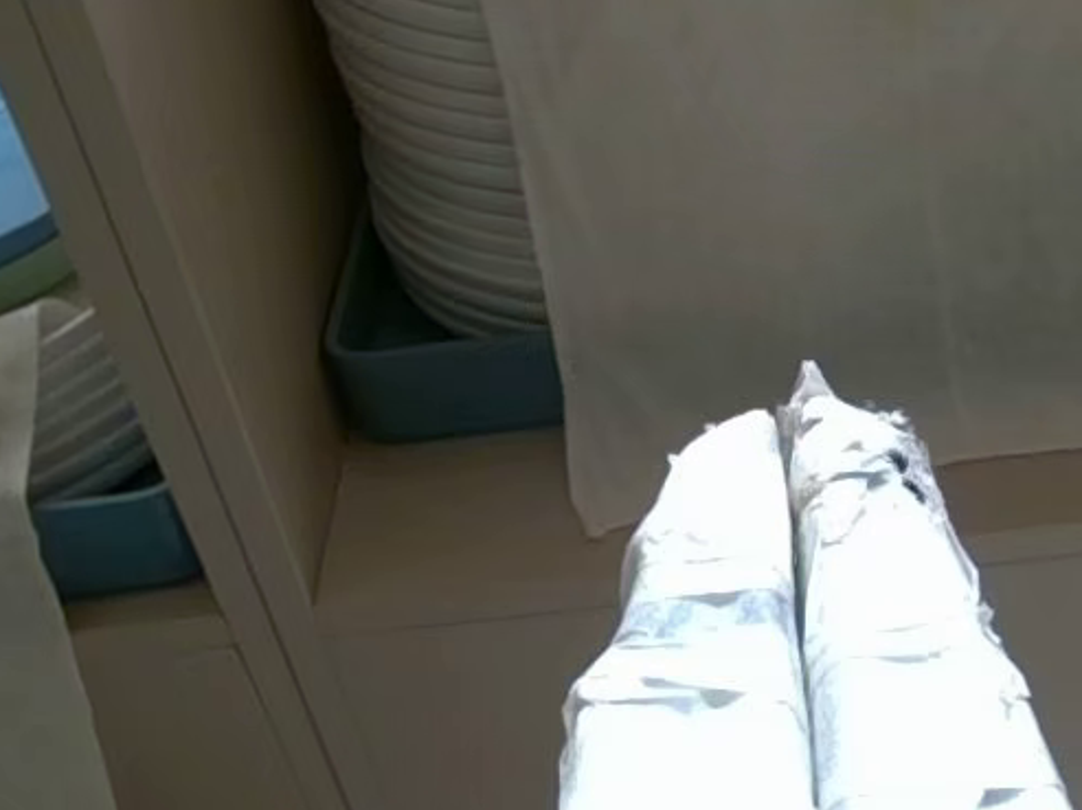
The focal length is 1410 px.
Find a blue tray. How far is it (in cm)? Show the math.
Location: (113, 536)
Opposite edges: (45, 567), (179, 519)
Apparent size = √((179 − 45)² + (567 − 519)²) = 142 px
True size ≈ 5.0 cm
Distance = focal length × true size / apparent size = 1410 × 5.0 / 142 = 49.6 cm
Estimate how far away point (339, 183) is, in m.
0.550
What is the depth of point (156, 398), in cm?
42.4
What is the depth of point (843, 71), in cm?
45.6
